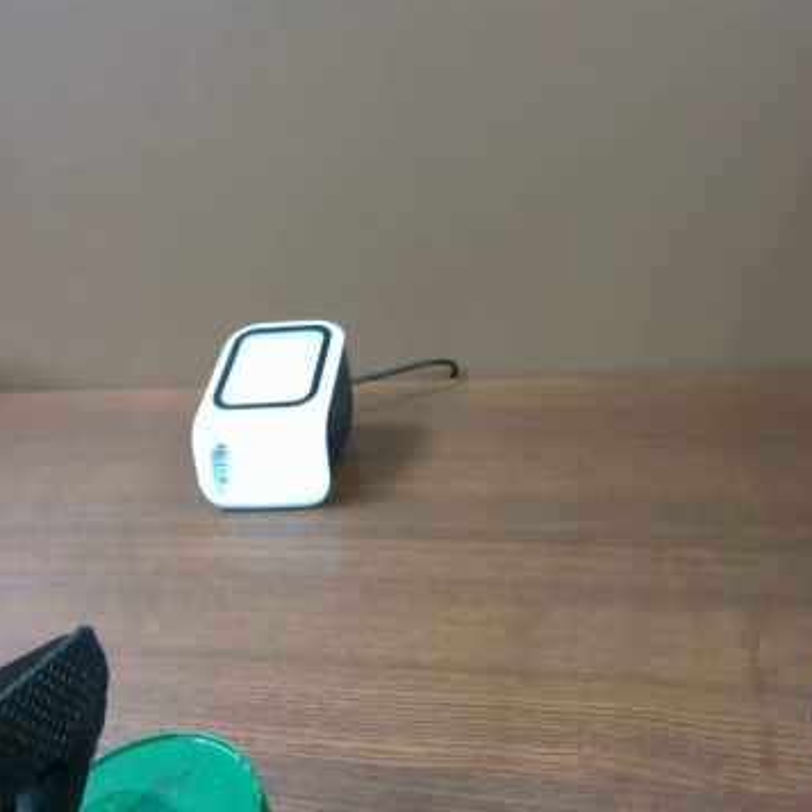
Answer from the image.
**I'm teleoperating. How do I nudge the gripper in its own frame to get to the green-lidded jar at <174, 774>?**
0.082 m to the left, then 0.112 m down, then 0.073 m forward

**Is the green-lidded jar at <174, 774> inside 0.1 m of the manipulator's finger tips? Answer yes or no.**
no

